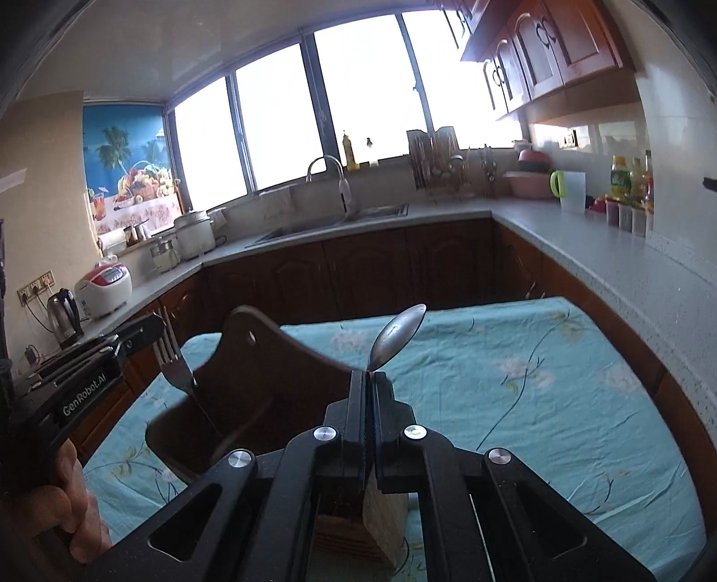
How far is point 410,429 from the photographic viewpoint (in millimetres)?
78

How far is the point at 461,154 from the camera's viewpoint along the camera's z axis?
3.936 feet

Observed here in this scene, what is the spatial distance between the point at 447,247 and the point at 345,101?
1.25 m

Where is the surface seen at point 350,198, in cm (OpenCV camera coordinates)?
(-7.8, -59.2, 142.3)

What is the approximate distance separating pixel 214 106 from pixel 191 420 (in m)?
2.37

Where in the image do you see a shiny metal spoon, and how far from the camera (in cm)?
[398, 334], 12.3 cm

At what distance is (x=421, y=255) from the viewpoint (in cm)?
108.9

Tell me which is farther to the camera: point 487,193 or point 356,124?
point 356,124

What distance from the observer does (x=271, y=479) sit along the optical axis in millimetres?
62

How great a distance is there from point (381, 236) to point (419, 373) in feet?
2.75

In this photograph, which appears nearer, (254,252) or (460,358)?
(460,358)

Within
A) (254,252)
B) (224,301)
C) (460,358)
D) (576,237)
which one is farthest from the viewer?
(224,301)

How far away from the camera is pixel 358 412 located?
0.09m

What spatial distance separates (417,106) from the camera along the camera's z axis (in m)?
1.38

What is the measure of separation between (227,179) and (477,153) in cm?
173.8

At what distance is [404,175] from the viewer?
142.7cm

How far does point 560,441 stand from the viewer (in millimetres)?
185

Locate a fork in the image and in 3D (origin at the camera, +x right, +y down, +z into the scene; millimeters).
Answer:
(172, 362), at (-138, 40, 162)

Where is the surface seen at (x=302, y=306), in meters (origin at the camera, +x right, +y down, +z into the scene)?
(-0.296, -0.002, 1.292)

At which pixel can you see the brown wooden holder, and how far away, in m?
[250, 381], 0.141 m
